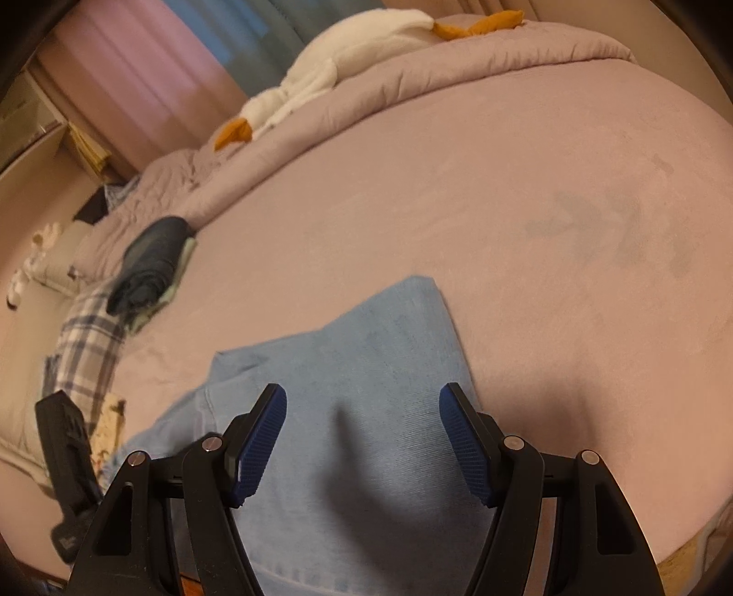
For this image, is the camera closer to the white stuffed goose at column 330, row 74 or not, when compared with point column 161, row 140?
Yep.
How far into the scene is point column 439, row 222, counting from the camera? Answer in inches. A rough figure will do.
9 in.
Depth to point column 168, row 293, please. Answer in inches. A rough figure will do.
19 in.
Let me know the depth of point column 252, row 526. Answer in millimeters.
151 mm.
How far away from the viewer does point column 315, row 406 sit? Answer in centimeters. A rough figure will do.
17 cm.
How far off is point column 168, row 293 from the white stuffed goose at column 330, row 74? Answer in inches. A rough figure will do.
24 in.
